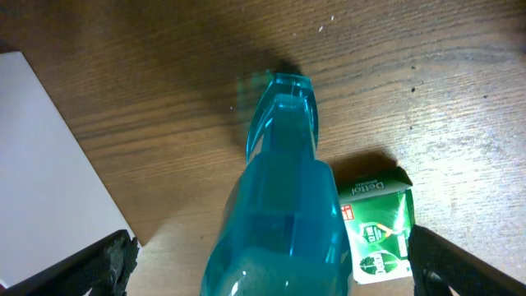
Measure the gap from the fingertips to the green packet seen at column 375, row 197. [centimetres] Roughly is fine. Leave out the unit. 11
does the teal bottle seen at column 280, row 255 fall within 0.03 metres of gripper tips No.
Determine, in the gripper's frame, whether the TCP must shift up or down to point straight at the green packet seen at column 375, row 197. down
